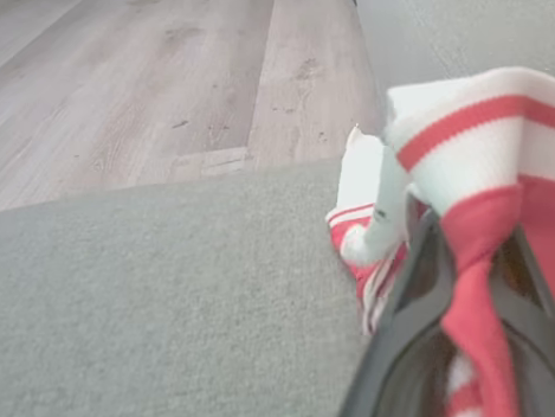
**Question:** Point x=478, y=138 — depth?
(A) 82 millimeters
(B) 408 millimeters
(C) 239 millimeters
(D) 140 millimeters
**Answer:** (A)

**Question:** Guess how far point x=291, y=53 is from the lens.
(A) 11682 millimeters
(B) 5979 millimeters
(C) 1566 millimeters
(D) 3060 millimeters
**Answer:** (C)

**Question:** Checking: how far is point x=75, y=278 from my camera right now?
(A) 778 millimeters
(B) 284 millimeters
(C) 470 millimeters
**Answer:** (B)

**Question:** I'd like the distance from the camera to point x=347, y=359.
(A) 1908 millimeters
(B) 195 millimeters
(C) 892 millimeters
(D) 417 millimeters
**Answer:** (B)

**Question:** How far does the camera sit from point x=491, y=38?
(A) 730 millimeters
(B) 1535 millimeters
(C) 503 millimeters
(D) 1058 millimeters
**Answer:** (C)

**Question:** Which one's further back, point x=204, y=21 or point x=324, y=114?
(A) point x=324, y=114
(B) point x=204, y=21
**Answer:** (B)

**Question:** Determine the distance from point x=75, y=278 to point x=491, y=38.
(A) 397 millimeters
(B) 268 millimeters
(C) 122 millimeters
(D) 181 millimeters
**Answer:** (A)

